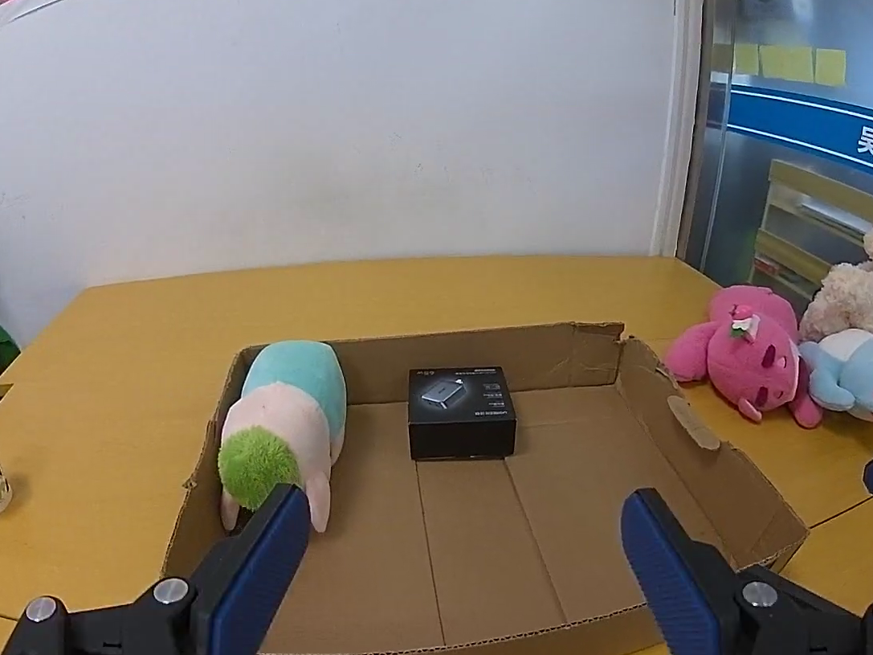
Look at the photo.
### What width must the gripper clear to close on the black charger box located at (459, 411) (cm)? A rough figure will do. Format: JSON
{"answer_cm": 10}

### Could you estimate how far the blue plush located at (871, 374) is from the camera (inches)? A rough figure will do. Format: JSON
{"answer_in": 18}

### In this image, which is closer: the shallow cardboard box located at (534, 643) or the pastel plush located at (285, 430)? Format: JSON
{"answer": "shallow cardboard box"}

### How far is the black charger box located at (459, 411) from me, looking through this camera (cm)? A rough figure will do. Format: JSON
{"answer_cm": 46}

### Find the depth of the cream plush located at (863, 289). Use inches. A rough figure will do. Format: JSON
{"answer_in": 20}

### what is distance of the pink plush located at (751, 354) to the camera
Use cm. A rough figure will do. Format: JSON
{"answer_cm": 52}

